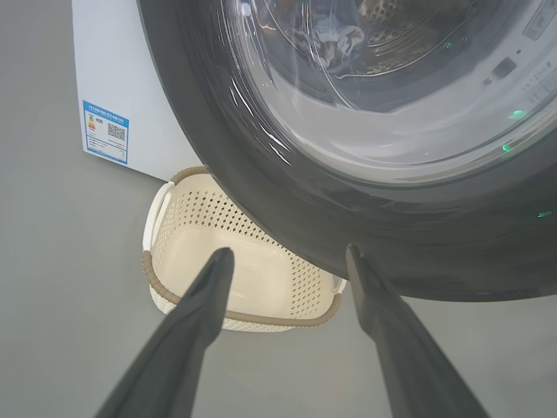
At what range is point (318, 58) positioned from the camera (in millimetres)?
409

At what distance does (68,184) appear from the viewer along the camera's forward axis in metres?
0.487

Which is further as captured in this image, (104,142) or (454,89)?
(104,142)

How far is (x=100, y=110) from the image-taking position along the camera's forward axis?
435 mm

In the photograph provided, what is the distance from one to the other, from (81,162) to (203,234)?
9.77 inches

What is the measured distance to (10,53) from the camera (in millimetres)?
570

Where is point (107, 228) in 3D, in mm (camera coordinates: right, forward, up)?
(-278, 476, -32)

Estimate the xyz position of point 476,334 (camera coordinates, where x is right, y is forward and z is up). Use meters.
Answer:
(0.518, 0.707, -0.330)

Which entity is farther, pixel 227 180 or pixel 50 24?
pixel 50 24

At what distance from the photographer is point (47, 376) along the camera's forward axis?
0.350 meters

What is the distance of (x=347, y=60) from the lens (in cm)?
40.7

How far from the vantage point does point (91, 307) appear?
1.343ft

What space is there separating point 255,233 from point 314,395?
298 millimetres

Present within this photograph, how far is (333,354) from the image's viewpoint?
0.517m

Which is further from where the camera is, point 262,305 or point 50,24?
point 50,24

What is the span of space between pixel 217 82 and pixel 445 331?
0.727 metres

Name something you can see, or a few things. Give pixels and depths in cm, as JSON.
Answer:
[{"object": "blue label sticker", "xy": [105, 132], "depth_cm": 46.9}, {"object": "basket", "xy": [188, 215], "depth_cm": 51.9}]

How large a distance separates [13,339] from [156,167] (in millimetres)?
307
